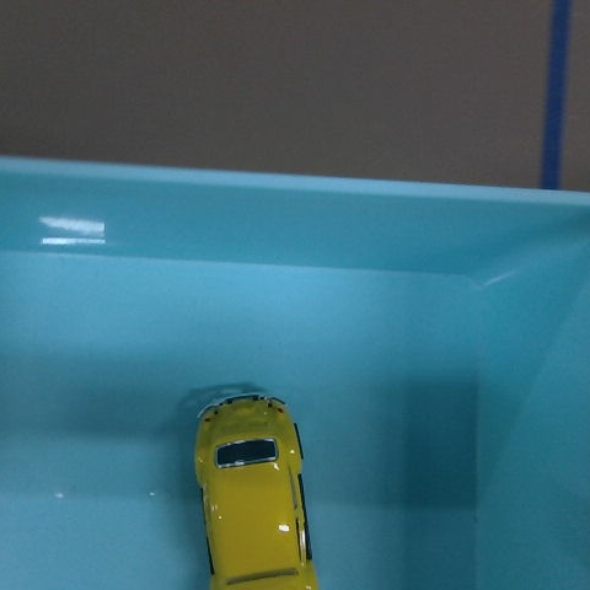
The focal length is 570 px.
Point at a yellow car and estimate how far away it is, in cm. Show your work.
Position in the image: (250, 455)
Edges: (203, 501), (303, 489)
Size in the image = sqrt((303 - 203)^2 + (501 - 489)^2) = 101 px
Real size ≈ 4.5 cm
Distance from the camera = focal length * real size / size in the image = 570 * 4.5 / 101 = 25.4 cm
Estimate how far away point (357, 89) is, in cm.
32.4
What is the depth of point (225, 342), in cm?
29.9
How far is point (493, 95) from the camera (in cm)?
32.2
